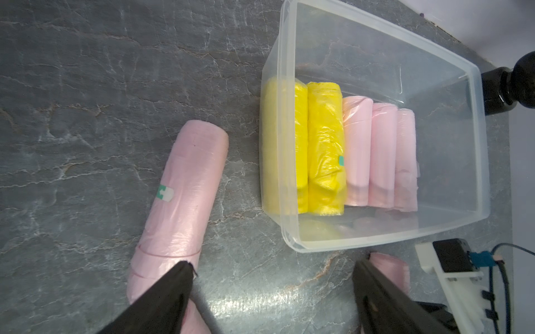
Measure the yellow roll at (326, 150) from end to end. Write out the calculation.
Actual span ≈ 13.9 cm
Endpoints: (326, 82), (327, 215)
Span in pixels = √((327 - 326)² + (215 - 82)²) = 133 px
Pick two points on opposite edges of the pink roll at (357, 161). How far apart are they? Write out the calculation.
Actual span ≈ 12.6 cm
Endpoints: (357, 96), (357, 205)
Span in pixels = 205 - 96 = 109 px
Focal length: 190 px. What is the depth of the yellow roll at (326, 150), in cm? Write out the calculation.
Depth = focal length · actual span / span in pixels = 190 · 13.9 / 133 = 19.9 cm
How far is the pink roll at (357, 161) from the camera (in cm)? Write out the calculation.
Depth = focal length · actual span / span in pixels = 190 · 12.6 / 109 = 22.0 cm
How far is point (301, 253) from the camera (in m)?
0.25
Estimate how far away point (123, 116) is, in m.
0.18
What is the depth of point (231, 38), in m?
0.22
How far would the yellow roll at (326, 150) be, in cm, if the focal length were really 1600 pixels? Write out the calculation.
Depth = focal length · actual span / span in pixels = 1600 · 13.9 / 133 = 167.2 cm
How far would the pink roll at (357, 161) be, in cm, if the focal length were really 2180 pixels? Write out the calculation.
Depth = focal length · actual span / span in pixels = 2180 · 12.6 / 109 = 252.0 cm
